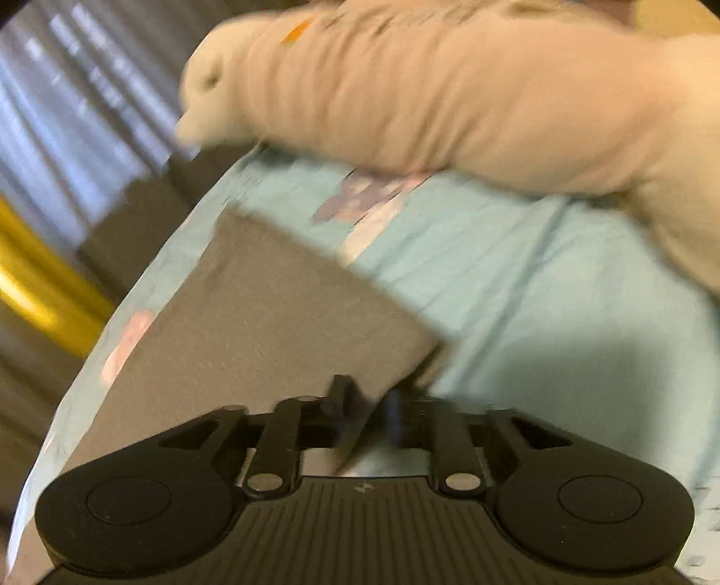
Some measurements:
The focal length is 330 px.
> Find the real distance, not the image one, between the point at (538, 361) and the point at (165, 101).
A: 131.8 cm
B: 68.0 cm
A
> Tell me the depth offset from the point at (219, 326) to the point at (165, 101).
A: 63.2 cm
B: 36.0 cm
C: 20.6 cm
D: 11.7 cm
A
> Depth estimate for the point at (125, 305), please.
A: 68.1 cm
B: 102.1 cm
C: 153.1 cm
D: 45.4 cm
D
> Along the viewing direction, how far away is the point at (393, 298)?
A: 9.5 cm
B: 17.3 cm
B
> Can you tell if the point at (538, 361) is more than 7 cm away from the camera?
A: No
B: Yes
B
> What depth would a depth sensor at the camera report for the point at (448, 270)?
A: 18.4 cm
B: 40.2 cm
A
